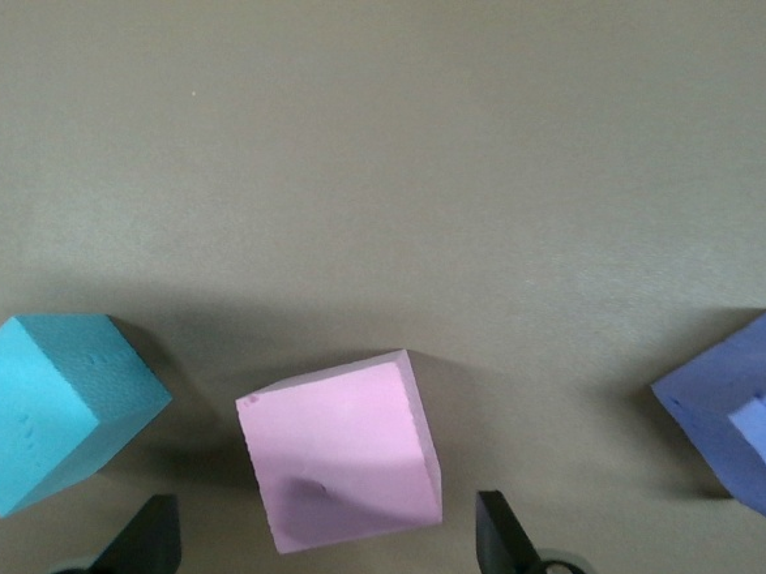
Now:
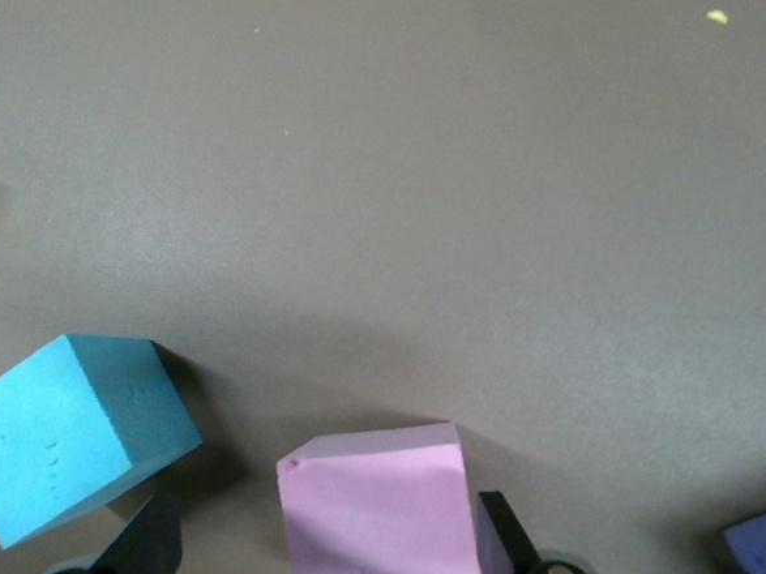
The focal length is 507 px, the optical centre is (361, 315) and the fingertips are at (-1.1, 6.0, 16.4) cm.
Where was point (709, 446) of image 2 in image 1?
[629, 313]
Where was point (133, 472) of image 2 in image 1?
[103, 427]
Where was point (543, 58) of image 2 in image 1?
out of view
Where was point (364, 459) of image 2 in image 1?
[315, 387]
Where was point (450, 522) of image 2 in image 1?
[397, 431]
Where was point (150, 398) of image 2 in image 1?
[112, 364]
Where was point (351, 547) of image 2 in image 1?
[311, 465]
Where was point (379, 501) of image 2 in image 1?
[330, 421]
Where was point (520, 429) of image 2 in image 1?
[458, 333]
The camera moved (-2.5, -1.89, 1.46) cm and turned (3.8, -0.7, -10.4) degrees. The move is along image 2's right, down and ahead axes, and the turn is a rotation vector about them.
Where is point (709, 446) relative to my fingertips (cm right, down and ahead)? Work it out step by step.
In image 1: (629, 313)
Lens distortion: small
Corrected for the turn = (629, 313) rotated by (-3.8, 0.7, 10.4) degrees = (631, 396)
Parallax in x = 631 - 709 = -78 px
Pixels from centre = 631 - 361 = 270 px
Depth = (focal length · move right - pixels from centre · move ahead) / parallax = (507 · (-2.5) - 270 · 1.46) / (-78) = (-1267.5 - 394.2) / (-78) = -1661.7 / (-78) = 21.3 cm
Right of the camera ≈ 14.8 cm
Down from the camera ≈ 5.6 cm
Offset = (right, down, depth) - fingertips = (14.8, 5.6, 21.3) - (-1.1, 6.0, 16.4) = (15.9, -0.4, 4.9) cm
Between the fingers? no
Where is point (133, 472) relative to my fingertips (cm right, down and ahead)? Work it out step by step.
In image 1: (103, 427)
Lens distortion: small
Corrected for the turn = (103, 427) rotated by (-3.8, 0.7, 10.4) degrees = (88, 413)
Parallax in y = 413 - 472 = -59 px
Pixels from centre = 413 - 315 = 98 px
Depth = (focal length · move down - pixels from centre · move ahead) / parallax = (507 · (-1.89) - 98 · 1.46) / (-59) = (-958.23 - 143.08) / (-59) = -1101.31 / (-59) = 18.7 cm
Right of the camera = (x - centre x) · depth / focal length = (133 - 361) · 18.7 / 507 = -8.4 cm
Down from the camera = (y - centre y) · depth / focal length = (472 - 315) · 18.7 / 507 = 5.8 cm
Offset = (right, down, depth) - fingertips = (-8.4, 5.8, 18.7) - (-1.1, 6.0, 16.4) = (-7.3, -0.2, 2.3) cm
Between the fingers? no
